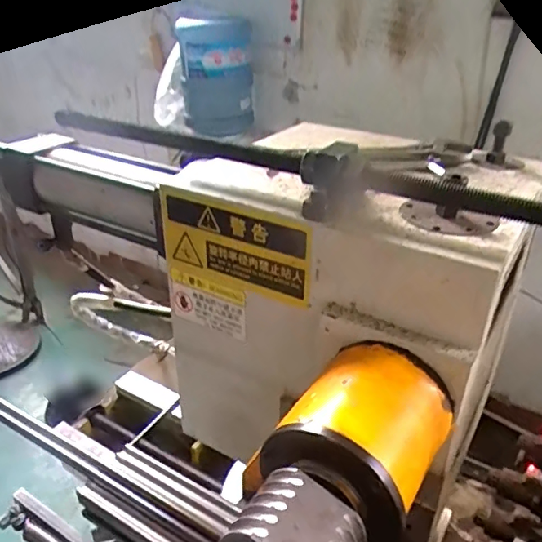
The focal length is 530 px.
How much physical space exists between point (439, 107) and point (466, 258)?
1224mm

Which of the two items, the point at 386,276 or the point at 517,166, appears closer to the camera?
the point at 386,276

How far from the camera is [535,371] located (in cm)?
178.5

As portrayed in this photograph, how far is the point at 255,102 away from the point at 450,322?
1358 millimetres

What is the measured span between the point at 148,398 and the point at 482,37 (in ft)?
4.199

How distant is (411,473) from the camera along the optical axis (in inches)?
17.25

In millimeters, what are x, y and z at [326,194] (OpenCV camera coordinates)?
(55, -75, 515)

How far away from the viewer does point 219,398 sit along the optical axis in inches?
29.29

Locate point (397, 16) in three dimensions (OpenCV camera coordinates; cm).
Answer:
(35.3, -71.1, 147.1)

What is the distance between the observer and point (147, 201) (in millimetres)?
753

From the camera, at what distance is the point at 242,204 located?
1.858ft

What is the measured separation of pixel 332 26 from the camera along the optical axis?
153.6 centimetres

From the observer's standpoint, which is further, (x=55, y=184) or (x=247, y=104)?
(x=247, y=104)

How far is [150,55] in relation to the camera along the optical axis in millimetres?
1789

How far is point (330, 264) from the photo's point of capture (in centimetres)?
52.6

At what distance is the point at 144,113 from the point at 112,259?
0.692 m

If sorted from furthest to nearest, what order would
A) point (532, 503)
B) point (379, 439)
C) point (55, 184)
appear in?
point (532, 503) > point (55, 184) > point (379, 439)

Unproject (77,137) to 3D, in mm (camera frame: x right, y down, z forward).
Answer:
(-308, -213, 840)

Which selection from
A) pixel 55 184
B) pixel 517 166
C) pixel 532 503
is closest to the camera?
pixel 517 166

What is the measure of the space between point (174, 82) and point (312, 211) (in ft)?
3.775

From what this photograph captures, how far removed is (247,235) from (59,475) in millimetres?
1523

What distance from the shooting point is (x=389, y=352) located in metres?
0.490

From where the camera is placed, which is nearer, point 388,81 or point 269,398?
point 269,398
